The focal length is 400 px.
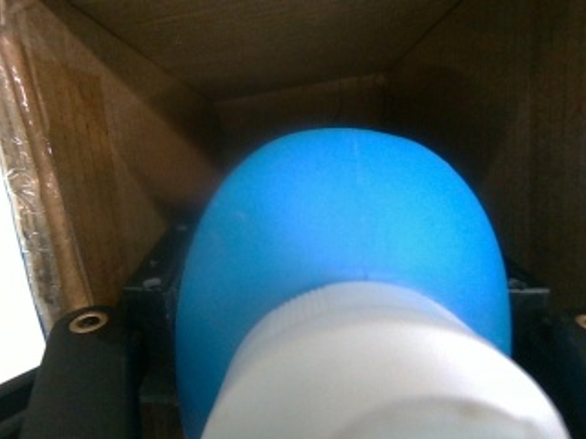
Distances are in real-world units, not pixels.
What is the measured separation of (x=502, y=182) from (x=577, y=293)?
0.037 meters

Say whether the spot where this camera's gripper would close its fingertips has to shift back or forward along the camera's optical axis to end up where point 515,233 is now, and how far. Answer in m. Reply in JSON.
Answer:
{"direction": "back", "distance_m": 0.020}

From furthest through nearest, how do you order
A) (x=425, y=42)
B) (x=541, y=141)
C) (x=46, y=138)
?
(x=425, y=42)
(x=541, y=141)
(x=46, y=138)

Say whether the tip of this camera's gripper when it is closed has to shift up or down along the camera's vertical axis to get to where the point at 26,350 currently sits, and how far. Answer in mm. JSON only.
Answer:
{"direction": "down", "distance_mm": 79}

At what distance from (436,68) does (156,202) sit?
0.327 ft

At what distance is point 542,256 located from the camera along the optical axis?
0.262 ft

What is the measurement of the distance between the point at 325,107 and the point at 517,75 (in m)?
0.128

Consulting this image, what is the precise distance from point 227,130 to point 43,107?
5.96 inches

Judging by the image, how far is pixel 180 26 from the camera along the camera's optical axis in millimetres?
89

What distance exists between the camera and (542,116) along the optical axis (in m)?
0.083

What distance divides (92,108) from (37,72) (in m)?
0.017

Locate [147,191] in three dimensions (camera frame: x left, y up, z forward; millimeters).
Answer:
(38, 7, 101)

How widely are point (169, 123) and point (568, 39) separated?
102mm

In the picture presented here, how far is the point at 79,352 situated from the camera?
5.9 cm

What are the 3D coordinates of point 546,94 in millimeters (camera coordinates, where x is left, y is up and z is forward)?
(-51, 25, 81)

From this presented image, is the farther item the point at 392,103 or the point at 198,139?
the point at 392,103

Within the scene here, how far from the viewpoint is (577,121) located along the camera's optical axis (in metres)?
0.074

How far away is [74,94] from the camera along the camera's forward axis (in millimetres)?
70

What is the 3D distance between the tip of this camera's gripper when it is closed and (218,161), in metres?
0.098

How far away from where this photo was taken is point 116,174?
0.278ft

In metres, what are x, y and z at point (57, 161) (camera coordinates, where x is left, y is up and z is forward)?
(0.039, 0.010, 0.063)

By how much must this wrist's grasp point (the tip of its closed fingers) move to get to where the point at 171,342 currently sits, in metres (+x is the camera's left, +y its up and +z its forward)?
(0.029, -0.017, -0.038)

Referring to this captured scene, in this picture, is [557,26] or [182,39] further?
[182,39]

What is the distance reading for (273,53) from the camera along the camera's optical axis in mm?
131

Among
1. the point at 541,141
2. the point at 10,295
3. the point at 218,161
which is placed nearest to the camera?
the point at 541,141

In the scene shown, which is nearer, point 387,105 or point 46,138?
point 46,138

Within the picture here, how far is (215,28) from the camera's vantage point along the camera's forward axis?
94 millimetres
